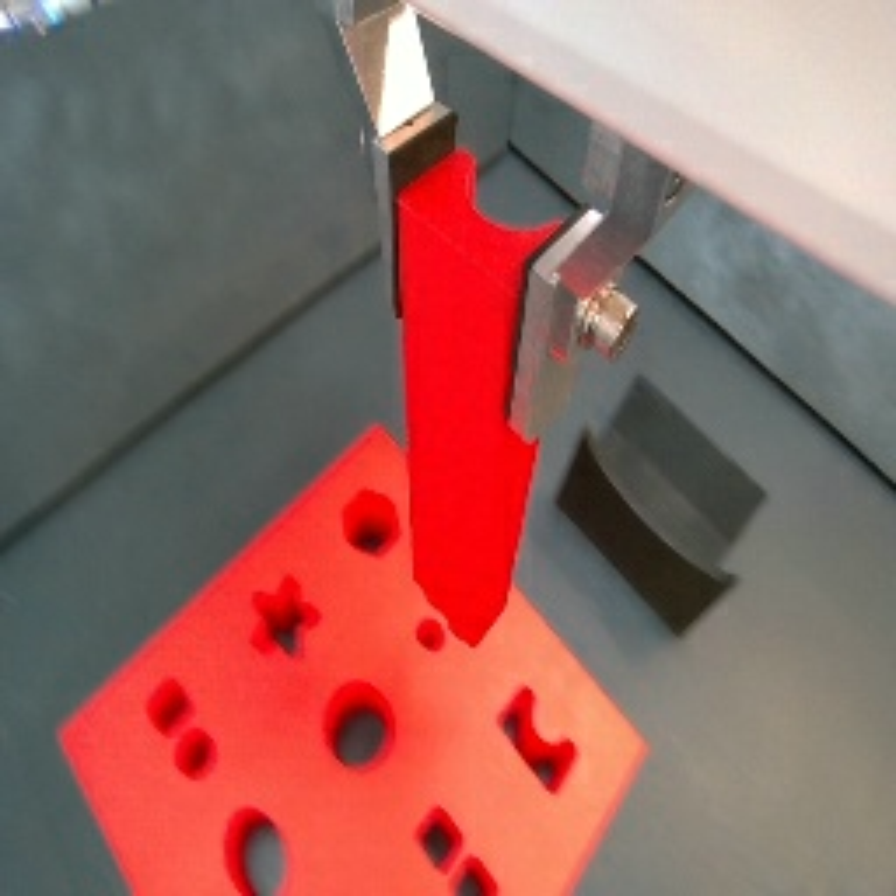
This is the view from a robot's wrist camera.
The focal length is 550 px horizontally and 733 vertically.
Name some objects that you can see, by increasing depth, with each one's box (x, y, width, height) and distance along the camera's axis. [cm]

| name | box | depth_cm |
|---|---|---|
| red board with holes | [399, 150, 157, 494] | 12.4 |
| red board with holes | [60, 430, 584, 466] | 30.6 |
| black curved block | [556, 378, 207, 256] | 43.8 |

